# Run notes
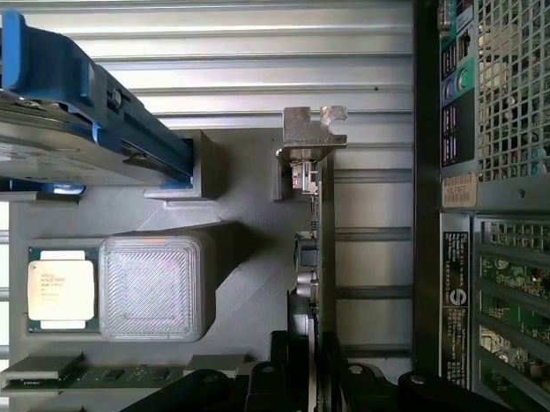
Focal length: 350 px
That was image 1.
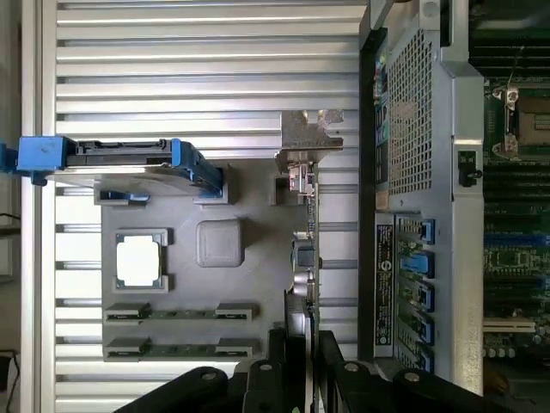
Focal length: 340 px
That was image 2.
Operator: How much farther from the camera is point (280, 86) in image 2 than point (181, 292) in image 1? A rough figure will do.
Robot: 27 centimeters
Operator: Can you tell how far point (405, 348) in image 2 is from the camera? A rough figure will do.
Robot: 30 centimeters
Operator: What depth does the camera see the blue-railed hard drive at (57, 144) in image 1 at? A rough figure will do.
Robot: 11 centimeters
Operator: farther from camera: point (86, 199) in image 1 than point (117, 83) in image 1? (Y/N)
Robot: Y
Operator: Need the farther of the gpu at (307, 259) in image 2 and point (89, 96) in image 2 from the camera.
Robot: point (89, 96) in image 2
